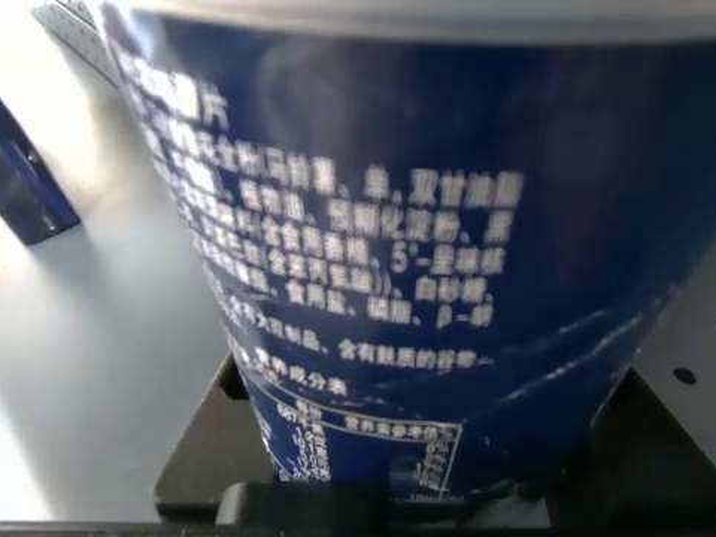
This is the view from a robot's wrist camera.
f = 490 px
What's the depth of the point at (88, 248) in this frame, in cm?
34.0

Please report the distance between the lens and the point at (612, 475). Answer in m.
0.071

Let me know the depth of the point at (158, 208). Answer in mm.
361

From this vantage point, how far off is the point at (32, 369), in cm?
28.0

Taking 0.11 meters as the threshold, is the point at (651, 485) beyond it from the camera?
no

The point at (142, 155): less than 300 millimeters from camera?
no

